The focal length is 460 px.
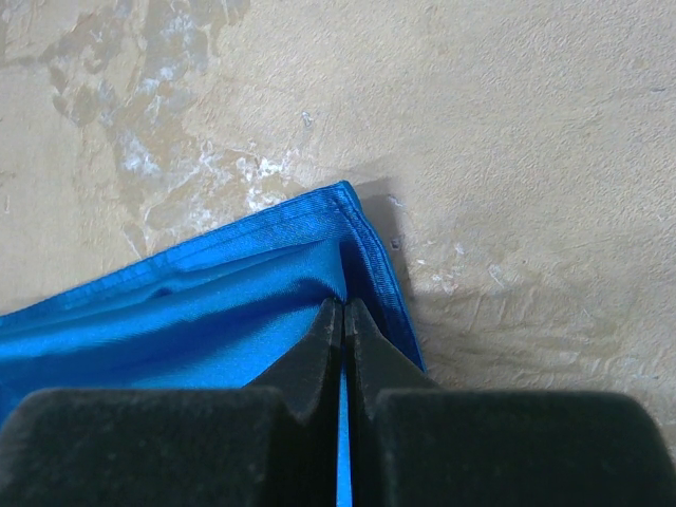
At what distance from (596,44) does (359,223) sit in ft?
0.267

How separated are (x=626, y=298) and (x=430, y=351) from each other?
56 millimetres

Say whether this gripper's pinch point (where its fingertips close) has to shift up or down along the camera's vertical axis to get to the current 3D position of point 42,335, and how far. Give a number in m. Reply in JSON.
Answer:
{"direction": "down", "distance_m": 0.021}

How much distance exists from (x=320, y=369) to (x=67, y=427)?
0.058 meters

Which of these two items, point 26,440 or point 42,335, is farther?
point 42,335

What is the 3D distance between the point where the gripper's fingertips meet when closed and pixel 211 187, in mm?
74

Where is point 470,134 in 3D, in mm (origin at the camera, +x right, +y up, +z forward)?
(39, 35, 134)

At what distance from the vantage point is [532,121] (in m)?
0.126

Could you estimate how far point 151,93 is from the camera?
0.194 meters

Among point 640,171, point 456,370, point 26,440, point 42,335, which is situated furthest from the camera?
point 42,335

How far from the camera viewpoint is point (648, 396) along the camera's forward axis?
115mm

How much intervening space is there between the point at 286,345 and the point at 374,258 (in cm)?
4.7

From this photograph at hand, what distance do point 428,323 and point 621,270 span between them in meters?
0.055

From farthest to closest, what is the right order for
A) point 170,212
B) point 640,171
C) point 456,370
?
point 170,212, point 456,370, point 640,171

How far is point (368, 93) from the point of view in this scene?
149mm

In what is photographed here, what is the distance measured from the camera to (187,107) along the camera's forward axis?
18.5 centimetres

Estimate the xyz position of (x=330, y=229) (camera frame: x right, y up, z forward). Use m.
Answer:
(-0.003, 0.008, 0.155)

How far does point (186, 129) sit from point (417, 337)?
123mm

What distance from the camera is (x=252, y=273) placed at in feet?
0.546

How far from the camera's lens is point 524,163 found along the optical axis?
127mm

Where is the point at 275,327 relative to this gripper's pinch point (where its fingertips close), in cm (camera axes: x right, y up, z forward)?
(-2.5, -0.9, 1.7)

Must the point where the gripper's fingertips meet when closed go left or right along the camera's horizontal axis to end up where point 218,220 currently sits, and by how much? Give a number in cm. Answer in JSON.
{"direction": "left", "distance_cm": 4.9}

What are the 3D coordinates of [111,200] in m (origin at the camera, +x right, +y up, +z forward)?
(-0.102, 0.024, 0.209)

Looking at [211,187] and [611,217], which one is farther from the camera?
[211,187]

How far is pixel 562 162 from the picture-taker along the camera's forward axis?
123 millimetres

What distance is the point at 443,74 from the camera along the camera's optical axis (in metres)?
0.137

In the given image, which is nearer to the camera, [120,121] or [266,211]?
[266,211]
